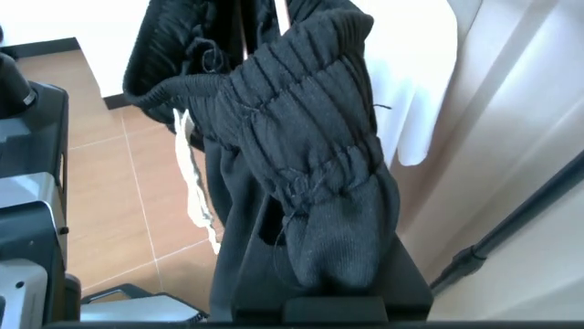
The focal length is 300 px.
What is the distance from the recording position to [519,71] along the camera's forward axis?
1.712 feet

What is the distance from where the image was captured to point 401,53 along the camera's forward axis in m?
0.58

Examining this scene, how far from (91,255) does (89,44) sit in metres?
1.10

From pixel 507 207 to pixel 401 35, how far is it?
440mm

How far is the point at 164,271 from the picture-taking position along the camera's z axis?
1.16 meters

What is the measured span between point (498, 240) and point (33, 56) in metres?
2.69

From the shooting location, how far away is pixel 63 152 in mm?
447

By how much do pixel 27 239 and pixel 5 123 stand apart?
0.19 meters

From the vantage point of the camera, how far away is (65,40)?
1965mm

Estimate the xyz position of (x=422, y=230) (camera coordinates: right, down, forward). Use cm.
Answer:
(41.1, 20.7, 91.3)

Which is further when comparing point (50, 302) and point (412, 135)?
point (412, 135)

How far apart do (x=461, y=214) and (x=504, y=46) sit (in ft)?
1.37

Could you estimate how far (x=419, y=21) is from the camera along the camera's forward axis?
54.1 centimetres

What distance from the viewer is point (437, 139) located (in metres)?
0.72

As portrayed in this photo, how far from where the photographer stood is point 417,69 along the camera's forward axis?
58.2cm

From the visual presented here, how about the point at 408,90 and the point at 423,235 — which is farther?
the point at 423,235

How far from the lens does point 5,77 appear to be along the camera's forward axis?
40.8 centimetres

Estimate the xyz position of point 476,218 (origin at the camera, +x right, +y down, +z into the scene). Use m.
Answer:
(0.463, 0.135, 0.720)

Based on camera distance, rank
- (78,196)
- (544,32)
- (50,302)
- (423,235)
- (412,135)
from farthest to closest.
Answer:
(78,196) > (423,235) > (412,135) > (544,32) > (50,302)

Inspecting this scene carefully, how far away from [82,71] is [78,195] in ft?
3.44

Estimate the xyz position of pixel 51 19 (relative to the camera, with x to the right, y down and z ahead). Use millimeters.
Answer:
(-1553, -939, 1855)

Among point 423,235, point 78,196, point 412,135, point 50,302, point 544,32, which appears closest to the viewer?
point 50,302
